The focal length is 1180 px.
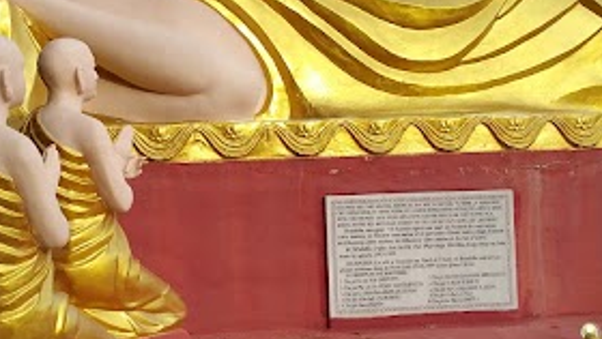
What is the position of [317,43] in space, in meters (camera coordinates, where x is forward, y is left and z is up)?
(4.63, -0.06, 0.49)

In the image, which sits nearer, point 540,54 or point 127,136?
point 127,136

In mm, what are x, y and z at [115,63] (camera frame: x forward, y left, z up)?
(4312, 685, 392)

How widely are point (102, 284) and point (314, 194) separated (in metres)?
0.97

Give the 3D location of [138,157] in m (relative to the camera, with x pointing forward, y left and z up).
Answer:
(3.98, 0.55, 0.04)

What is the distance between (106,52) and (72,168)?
865 mm

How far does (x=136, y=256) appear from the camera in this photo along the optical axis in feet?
13.9

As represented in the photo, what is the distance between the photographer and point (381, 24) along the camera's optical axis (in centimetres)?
470

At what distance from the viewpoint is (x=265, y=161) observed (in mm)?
4332

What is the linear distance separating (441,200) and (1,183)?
1.91 m

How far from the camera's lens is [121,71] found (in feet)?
14.2

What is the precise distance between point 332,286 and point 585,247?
103 centimetres

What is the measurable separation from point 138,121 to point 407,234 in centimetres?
109

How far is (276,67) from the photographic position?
14.9 ft

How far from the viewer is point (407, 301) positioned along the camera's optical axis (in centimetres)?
440

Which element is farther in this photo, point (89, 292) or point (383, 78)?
point (383, 78)

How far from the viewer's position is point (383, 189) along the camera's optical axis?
174 inches

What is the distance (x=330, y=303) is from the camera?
437 centimetres

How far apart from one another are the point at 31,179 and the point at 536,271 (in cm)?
225

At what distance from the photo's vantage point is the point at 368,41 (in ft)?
15.2

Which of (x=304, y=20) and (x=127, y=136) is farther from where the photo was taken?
(x=304, y=20)
